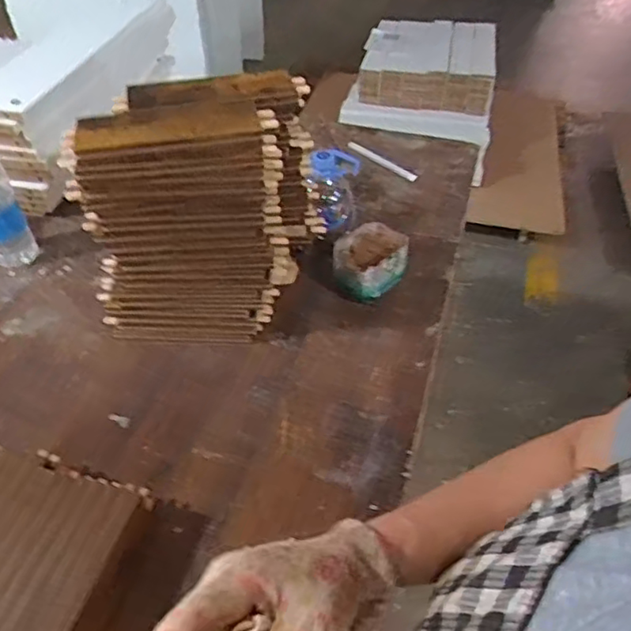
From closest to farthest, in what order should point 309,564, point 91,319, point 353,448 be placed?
point 309,564
point 353,448
point 91,319

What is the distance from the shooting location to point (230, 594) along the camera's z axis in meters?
0.30

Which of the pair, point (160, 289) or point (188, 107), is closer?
point (188, 107)

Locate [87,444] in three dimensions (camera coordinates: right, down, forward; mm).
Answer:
(-255, 144, 681)

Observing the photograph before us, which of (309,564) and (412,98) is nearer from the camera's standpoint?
(309,564)

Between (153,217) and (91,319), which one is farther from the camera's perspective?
(91,319)

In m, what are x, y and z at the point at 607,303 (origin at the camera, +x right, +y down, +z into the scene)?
(0.886, -0.037, 1.849)

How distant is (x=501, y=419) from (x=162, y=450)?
1.19 m

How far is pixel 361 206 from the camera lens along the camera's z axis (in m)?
0.98

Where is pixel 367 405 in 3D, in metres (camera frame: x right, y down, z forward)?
(0.061, 0.105, 0.713)

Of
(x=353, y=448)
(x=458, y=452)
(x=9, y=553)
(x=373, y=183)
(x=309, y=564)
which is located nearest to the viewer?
(x=309, y=564)

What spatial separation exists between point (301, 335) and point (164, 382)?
0.18 metres

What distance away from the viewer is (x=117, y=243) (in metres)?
0.68

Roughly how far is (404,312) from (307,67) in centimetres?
222.3

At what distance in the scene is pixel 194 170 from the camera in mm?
581

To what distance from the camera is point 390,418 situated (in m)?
0.69

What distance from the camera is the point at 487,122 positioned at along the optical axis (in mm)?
2103

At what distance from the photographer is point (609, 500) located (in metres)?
0.28

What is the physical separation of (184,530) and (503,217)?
1.77 meters

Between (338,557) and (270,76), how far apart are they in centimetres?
48.5

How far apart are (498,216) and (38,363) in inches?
67.28

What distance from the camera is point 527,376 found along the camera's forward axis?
1687mm

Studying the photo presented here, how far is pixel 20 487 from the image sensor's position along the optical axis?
22.54 inches
